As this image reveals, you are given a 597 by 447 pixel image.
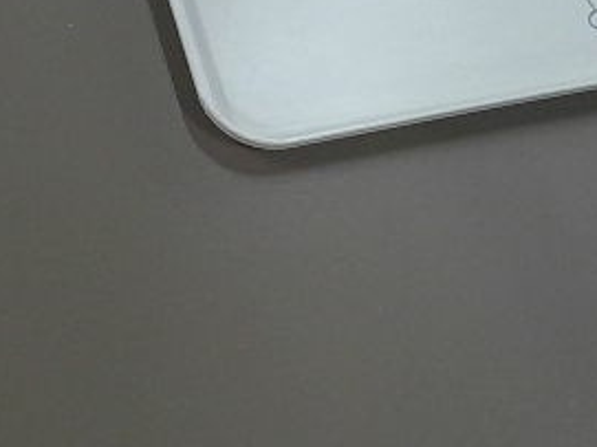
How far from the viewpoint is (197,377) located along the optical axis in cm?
41.6

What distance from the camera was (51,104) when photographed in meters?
0.445

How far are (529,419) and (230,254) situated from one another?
146mm

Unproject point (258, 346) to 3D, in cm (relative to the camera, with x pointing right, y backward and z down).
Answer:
(-1.7, -42.7, 5.1)

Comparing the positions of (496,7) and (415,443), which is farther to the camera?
(496,7)

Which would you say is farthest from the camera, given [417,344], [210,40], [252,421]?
[210,40]

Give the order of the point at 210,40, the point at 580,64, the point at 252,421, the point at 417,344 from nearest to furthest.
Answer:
the point at 252,421
the point at 417,344
the point at 210,40
the point at 580,64

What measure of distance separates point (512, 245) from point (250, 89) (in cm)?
14.0

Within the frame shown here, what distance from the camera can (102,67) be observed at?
45.8 cm

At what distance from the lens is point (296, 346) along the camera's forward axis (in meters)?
0.432

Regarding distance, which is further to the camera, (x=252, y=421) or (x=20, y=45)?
(x=20, y=45)

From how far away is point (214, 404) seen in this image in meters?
0.413

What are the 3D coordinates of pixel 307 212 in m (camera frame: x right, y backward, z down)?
(0.004, -0.457, -0.005)

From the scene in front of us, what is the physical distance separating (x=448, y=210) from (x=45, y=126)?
0.186 meters

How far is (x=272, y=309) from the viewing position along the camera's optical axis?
1.428ft

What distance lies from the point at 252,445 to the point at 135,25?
0.652ft

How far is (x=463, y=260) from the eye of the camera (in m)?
0.467

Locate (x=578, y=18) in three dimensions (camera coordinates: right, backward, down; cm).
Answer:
(14.4, -53.6, -10.6)

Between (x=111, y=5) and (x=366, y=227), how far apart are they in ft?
0.516

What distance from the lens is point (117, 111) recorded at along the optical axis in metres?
0.452

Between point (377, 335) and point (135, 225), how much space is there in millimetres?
114

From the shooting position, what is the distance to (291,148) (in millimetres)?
466

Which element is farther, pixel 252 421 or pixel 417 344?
pixel 417 344
